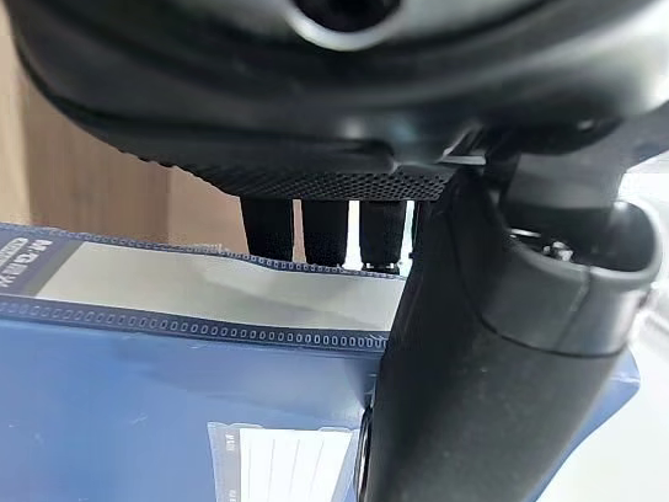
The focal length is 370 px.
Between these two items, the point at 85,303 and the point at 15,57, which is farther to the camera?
the point at 15,57

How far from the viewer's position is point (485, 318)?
59mm

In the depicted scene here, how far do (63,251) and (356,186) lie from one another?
9.4 centimetres

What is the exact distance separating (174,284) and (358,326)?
0.175ft

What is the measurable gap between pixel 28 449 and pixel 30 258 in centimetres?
6.8

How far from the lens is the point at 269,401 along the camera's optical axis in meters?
0.109

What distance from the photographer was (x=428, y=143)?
6.1 centimetres

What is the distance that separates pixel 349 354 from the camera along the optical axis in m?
0.098

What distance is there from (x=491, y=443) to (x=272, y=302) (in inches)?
2.59

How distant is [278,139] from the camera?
0.062 metres

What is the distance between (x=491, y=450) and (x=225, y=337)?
0.069 metres

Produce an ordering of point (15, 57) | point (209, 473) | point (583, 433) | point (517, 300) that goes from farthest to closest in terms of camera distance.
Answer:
point (15, 57) → point (209, 473) → point (583, 433) → point (517, 300)

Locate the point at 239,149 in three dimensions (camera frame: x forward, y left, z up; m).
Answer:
(0.066, 0.016, 0.017)

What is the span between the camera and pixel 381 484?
8.4 cm

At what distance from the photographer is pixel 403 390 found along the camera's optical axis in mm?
76

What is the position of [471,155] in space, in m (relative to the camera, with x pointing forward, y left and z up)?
(0.063, -0.023, 0.016)

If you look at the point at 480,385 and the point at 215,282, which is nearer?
the point at 480,385

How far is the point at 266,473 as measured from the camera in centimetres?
12.5

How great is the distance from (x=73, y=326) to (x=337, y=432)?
0.259ft

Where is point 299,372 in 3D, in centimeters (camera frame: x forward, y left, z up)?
(10.3, 0.9, -3.3)

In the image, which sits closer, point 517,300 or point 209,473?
point 517,300

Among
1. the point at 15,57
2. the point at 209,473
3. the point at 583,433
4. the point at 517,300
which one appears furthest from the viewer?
the point at 15,57

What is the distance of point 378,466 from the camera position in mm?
86
